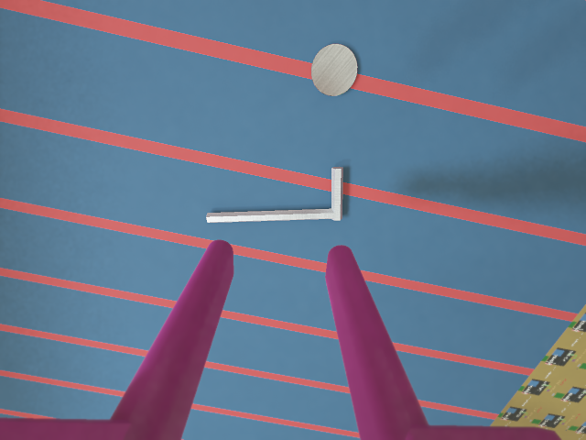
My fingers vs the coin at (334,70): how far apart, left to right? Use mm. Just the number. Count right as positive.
+26

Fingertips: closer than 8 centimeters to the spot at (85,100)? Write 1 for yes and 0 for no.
0

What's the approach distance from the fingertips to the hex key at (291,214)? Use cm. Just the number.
7.1

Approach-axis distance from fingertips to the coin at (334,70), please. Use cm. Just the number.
7.4

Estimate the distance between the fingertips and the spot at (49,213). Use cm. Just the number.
17.3

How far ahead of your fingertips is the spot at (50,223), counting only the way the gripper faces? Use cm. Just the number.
8.6

